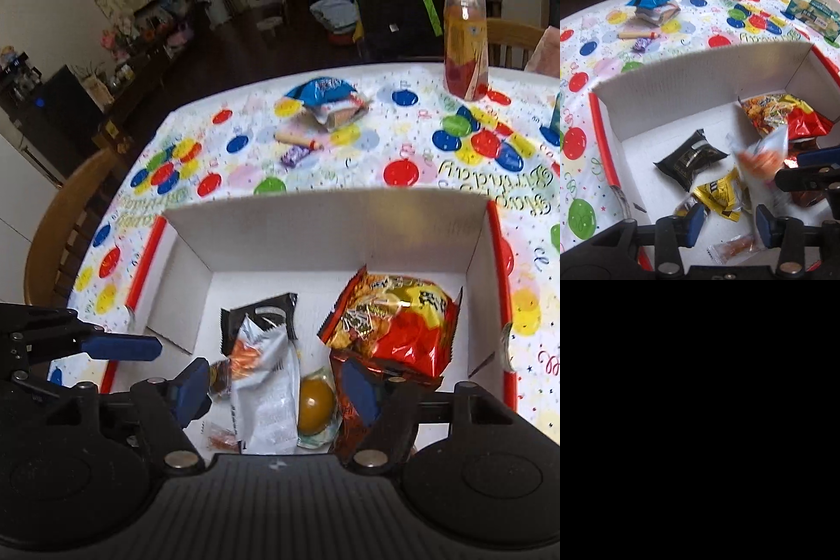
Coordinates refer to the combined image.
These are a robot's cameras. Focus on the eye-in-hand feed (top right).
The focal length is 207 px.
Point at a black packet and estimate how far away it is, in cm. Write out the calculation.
Location: (691, 162)
Edge pixels: (671, 177), (708, 142)
Apparent size = sqrt((708 - 671)^2 + (177 - 142)^2) = 51 px
Physical size: about 5.8 cm
Depth = focal length * physical size / apparent size = 207 * 5.8 / 51 = 23.5 cm
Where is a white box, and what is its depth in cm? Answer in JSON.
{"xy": [707, 83], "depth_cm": 23.3}
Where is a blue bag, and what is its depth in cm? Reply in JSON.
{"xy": [654, 4], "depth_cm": 27.7}
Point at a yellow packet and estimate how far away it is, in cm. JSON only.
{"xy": [720, 194], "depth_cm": 20.9}
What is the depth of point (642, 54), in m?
0.298
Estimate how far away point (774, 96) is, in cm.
25.7
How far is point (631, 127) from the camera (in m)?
0.229
